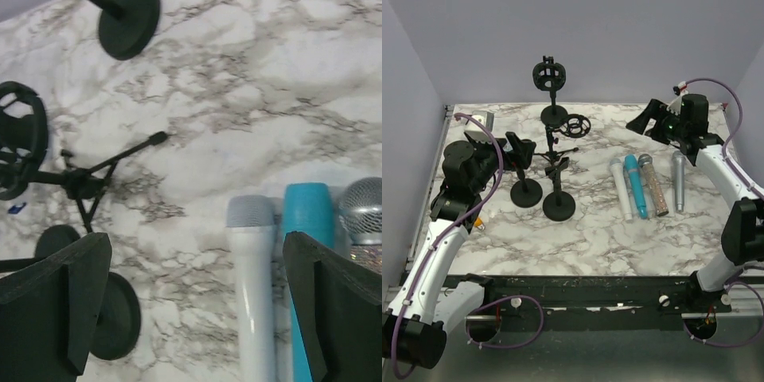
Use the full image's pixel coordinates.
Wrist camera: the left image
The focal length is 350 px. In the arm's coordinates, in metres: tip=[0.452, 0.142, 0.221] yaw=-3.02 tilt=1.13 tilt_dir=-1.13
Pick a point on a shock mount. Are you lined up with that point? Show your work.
Shock mount: pixel (6, 139)
Spot straight below the gripper: (326, 243)
Gap right in the picture ≈ -0.170 m
Gap up in the picture ≈ 0.077 m
Picture right, in the arm's axes = (cos(yaw), sin(yaw)) = (cos(-3.02), sin(-3.02)) = (-0.993, -0.121)
Picture up, in the arm's axes = (-sin(yaw), cos(yaw)) = (0.121, -0.993)
Move = gap right × picture right + gap up × picture up = -0.170 × (-0.993, -0.121) + 0.077 × (0.121, -0.993) = (0.178, -0.056) m
Goal = tip + move = (0.452, 0.142) + (0.178, -0.056) = (0.630, 0.086) m
Length of the move = √(0.178² + (-0.056)²) = 0.187 m
Lined up (within 0.02 m)? 0.187 ≥ 0.02, so no
